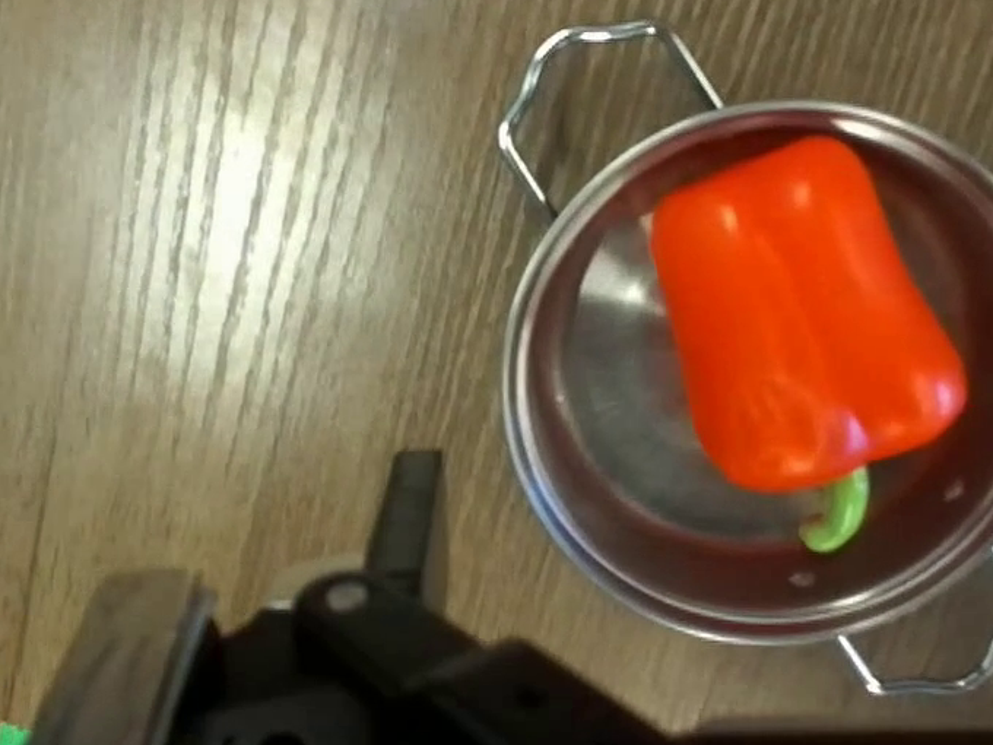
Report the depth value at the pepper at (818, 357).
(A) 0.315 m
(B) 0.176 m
B

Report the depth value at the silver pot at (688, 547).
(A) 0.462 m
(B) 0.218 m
B

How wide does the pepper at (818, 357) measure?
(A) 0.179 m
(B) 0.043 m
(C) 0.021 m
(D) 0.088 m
B

